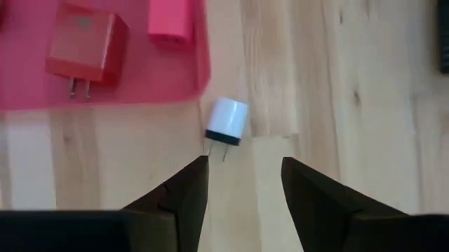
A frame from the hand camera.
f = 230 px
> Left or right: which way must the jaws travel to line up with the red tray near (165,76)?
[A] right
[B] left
B
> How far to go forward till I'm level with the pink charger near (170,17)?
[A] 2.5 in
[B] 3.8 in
B
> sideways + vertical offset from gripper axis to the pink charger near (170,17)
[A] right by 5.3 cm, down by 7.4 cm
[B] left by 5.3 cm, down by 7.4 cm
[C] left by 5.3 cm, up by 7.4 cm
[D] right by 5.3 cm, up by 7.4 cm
C
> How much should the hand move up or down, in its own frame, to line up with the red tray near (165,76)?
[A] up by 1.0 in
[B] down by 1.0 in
A
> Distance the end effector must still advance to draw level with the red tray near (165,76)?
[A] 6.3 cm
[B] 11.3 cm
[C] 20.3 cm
B
